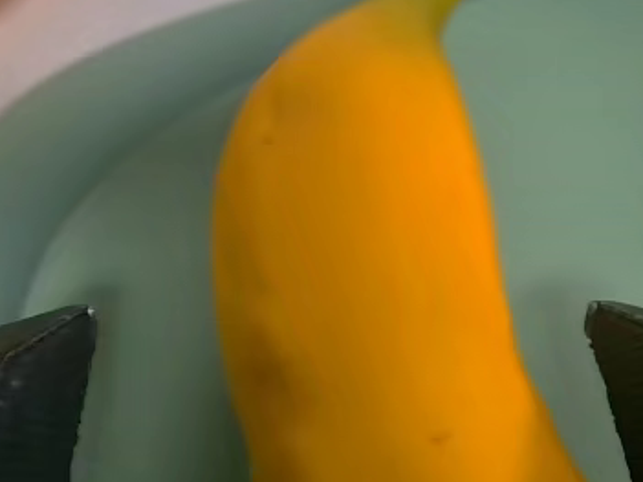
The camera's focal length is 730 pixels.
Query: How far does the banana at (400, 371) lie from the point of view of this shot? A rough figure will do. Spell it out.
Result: Eight centimetres.
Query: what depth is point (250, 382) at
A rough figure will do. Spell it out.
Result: Nine centimetres.
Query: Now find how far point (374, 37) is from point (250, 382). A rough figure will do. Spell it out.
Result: Five centimetres.
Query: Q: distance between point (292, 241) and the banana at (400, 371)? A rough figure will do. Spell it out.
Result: Two centimetres.
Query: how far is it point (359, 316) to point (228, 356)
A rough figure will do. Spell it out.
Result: Two centimetres.
